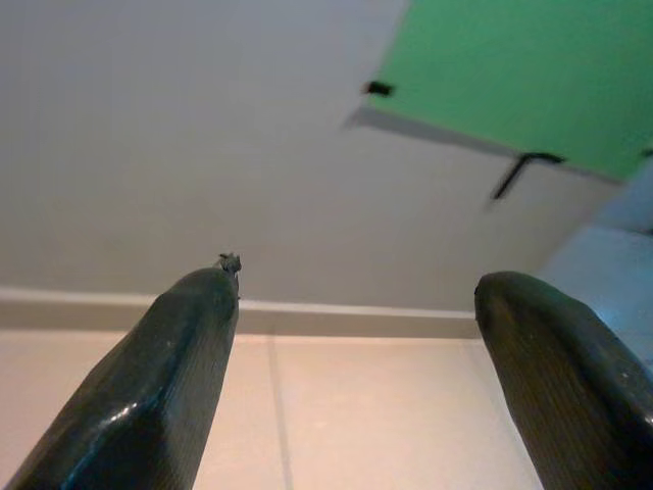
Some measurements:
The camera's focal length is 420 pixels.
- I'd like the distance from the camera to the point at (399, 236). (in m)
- 0.799 m
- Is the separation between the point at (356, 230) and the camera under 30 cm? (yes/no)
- no
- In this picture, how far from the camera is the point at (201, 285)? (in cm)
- 8.3 cm
